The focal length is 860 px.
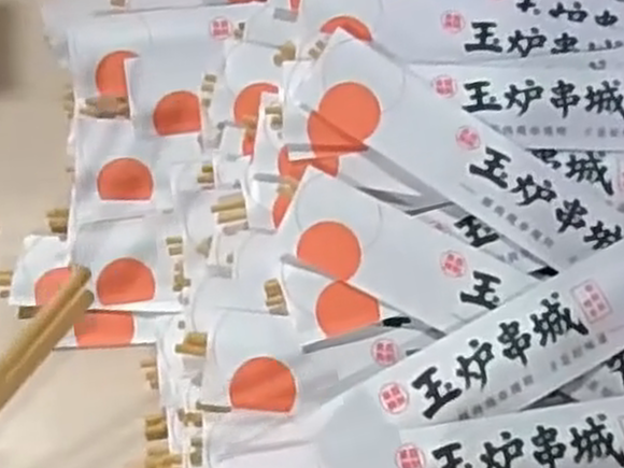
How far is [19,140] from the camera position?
510 millimetres

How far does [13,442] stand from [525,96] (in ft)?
1.012

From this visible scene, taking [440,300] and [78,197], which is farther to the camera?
[78,197]

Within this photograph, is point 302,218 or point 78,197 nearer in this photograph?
point 302,218

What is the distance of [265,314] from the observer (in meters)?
0.416

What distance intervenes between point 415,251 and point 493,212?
0.144 ft

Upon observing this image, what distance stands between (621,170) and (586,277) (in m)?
0.061

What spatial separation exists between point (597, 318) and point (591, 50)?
0.146 meters

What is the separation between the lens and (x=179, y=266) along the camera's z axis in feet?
1.460

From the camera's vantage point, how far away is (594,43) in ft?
1.530

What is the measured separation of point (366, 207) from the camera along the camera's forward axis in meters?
0.423

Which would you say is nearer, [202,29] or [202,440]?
[202,440]

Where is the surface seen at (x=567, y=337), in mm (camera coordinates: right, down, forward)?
(118, 46, 418)

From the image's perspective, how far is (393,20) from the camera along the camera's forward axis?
456mm

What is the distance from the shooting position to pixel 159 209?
464 millimetres

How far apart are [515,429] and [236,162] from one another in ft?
0.602

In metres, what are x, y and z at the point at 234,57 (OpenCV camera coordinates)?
(-0.042, -0.095, 0.447)

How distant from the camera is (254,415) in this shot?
0.398 metres

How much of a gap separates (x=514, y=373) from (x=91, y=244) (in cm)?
22.2

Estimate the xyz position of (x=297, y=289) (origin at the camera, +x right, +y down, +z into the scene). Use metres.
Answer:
(-0.008, 0.025, 0.417)

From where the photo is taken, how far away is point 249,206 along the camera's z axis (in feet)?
1.428
